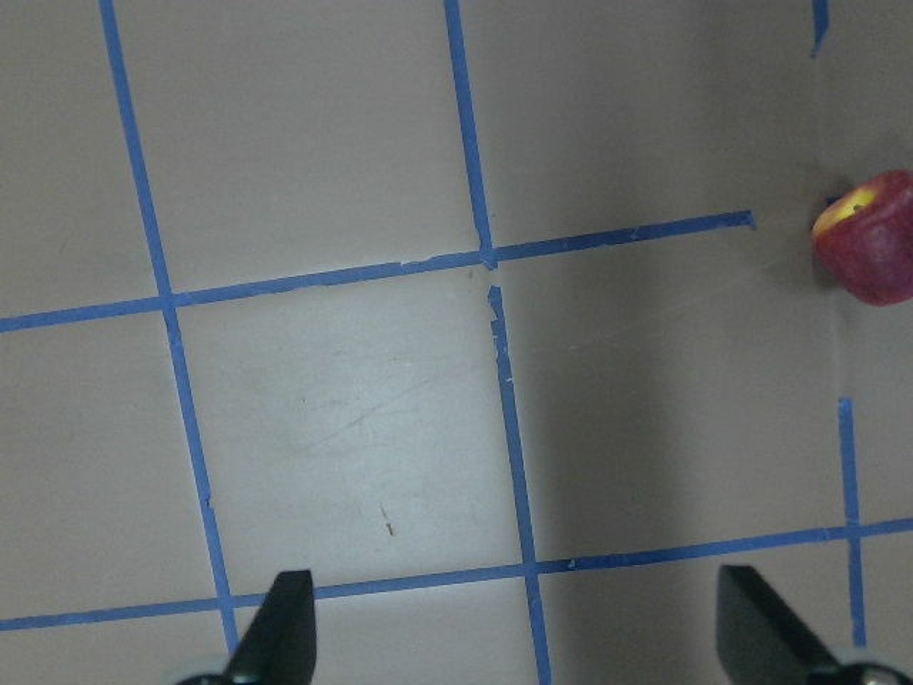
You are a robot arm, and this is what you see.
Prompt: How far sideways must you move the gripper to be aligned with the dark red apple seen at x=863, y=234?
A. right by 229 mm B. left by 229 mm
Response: A. right by 229 mm

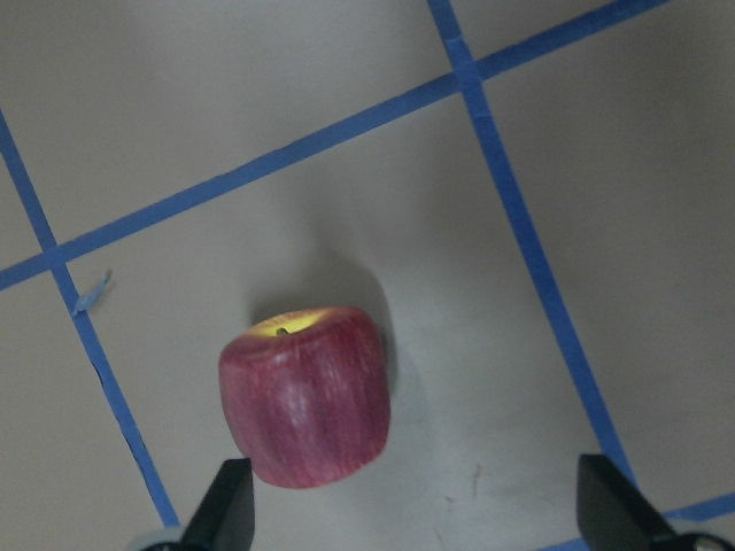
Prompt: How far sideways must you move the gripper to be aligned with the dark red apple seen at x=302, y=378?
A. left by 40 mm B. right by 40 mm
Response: A. left by 40 mm

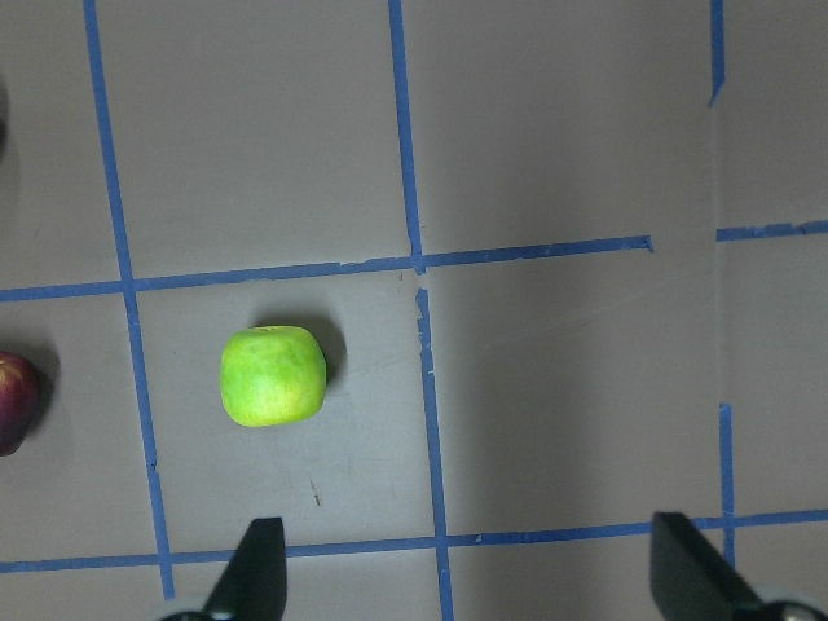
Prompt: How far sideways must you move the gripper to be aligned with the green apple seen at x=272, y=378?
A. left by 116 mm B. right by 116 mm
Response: A. left by 116 mm

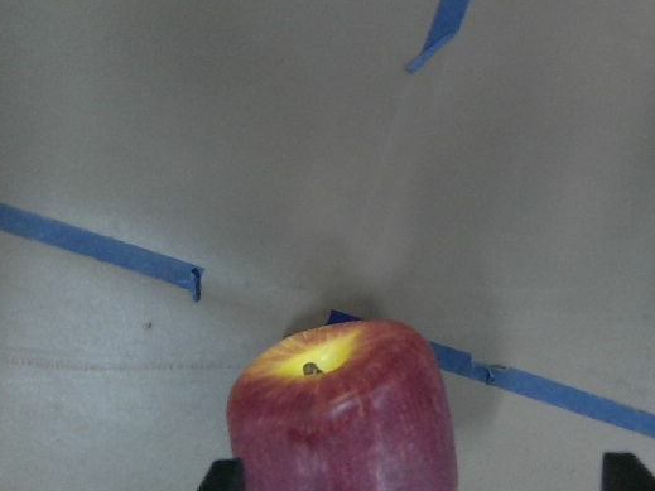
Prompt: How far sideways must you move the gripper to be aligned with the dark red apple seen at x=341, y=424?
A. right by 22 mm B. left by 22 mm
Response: B. left by 22 mm

